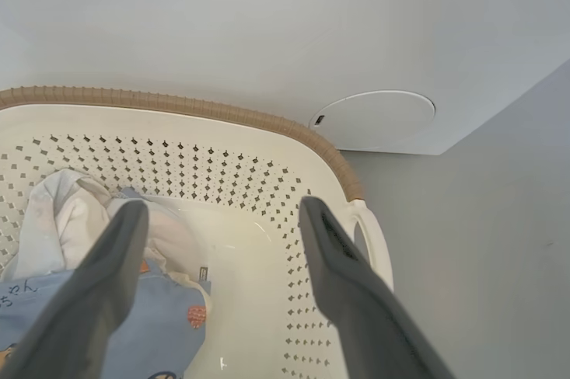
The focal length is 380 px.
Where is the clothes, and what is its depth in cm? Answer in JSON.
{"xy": [156, 332], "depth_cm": 27.6}
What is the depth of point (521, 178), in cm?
41.5
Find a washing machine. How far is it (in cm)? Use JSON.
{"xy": [204, 27], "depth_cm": 23.0}
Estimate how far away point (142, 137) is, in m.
0.294
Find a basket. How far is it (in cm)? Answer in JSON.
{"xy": [126, 98], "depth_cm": 26.4}
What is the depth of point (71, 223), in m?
0.291
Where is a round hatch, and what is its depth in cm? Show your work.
Pixel: (375, 116)
Opposite edges: (309, 121), (432, 121)
Span in pixels = 432 - 309 = 123 px
True span ≈ 10.9 cm
Distance = focal length * true span / span in pixels = 380 * 10.9 / 123 = 33.7 cm
